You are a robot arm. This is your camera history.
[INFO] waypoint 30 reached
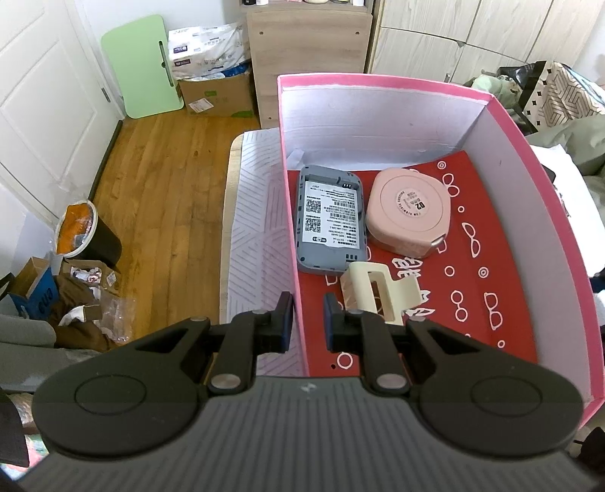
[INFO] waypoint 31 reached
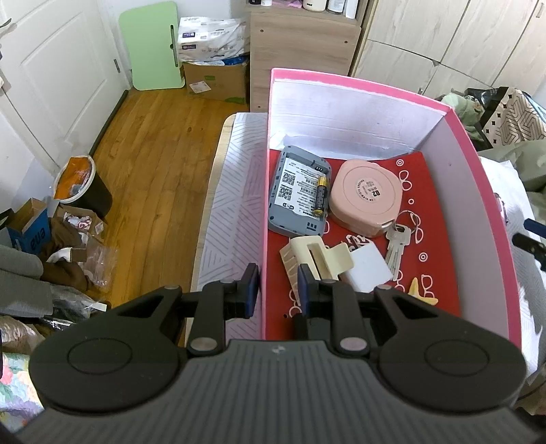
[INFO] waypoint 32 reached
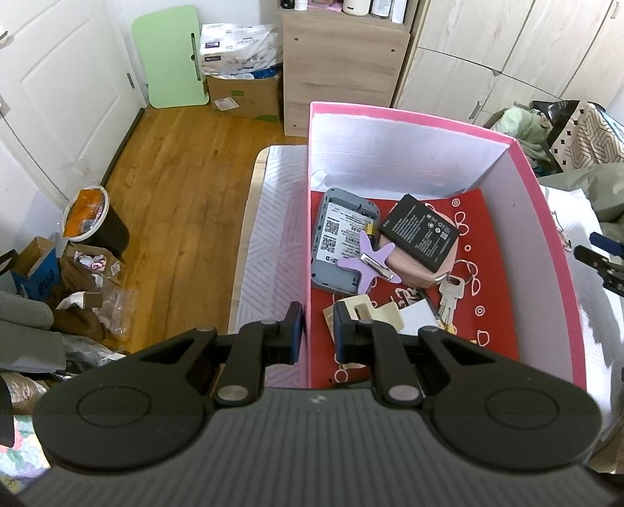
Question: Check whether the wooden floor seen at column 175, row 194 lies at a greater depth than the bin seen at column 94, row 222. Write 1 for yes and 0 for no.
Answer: 1

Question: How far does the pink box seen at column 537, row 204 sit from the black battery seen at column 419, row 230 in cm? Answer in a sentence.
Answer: As the crow flies, the black battery seen at column 419, row 230 to the pink box seen at column 537, row 204 is 11.4 centimetres.

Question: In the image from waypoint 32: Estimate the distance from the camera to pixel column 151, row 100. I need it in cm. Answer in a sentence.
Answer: The distance between the lens and pixel column 151, row 100 is 127.4 centimetres.

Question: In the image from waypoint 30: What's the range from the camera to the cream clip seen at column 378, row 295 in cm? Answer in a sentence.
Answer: Measured from the camera, the cream clip seen at column 378, row 295 is 19.6 centimetres away.

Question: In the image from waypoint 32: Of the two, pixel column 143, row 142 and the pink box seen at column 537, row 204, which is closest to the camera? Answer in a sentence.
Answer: Of the pink box seen at column 537, row 204 and pixel column 143, row 142, the one nearer the lens is the pink box seen at column 537, row 204.

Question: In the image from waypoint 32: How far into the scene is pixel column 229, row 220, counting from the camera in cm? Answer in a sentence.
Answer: The z-distance from the camera to pixel column 229, row 220 is 106.1 centimetres.

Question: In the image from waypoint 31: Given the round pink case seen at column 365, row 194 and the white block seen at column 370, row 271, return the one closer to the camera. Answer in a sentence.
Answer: Depth-wise, of the round pink case seen at column 365, row 194 and the white block seen at column 370, row 271, the nearer is the white block.

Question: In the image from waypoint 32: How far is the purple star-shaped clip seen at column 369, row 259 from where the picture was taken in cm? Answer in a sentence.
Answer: From the look of it, the purple star-shaped clip seen at column 369, row 259 is 23.4 centimetres from the camera.

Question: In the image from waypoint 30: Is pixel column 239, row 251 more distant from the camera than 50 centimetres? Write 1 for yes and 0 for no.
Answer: 0

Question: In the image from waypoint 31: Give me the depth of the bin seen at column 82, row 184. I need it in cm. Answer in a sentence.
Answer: Relative to the camera, the bin seen at column 82, row 184 sits at a depth of 75.1 centimetres.

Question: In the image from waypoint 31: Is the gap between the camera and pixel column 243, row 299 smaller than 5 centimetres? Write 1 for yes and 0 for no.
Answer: 0

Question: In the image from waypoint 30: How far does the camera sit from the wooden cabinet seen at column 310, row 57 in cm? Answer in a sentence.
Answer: The estimated depth of the wooden cabinet seen at column 310, row 57 from the camera is 92.1 centimetres.

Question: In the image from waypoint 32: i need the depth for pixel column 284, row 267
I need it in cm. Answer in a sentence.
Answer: The distance between the lens and pixel column 284, row 267 is 24.7 centimetres.

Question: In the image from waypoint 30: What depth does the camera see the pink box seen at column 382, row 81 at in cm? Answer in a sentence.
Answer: The depth at the pink box seen at column 382, row 81 is 19.6 centimetres.

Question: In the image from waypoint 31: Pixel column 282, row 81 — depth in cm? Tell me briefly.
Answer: Pixel column 282, row 81 sits 21.5 centimetres from the camera.

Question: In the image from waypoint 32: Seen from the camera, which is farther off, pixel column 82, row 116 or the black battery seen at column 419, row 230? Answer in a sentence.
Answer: Between pixel column 82, row 116 and the black battery seen at column 419, row 230, the object deeper in the scene is pixel column 82, row 116.

